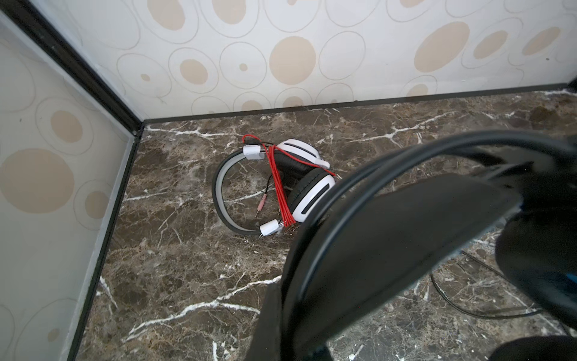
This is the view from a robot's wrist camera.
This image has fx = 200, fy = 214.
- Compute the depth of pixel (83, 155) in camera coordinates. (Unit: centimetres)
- The estimated depth of pixel (83, 155) from the camera is 42.4 centimetres.
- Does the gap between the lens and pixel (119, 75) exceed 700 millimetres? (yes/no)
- no
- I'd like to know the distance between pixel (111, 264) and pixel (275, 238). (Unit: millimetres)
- The distance separating pixel (111, 264) and pixel (275, 238) is roughly 311 millimetres.
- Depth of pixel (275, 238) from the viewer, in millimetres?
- In camera coordinates, pixel (275, 238) has a depth of 387 millimetres.
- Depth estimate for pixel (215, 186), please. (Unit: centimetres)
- The z-distance from the camera to pixel (215, 186) is 39.0 centimetres.
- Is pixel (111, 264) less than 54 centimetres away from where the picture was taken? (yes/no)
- yes
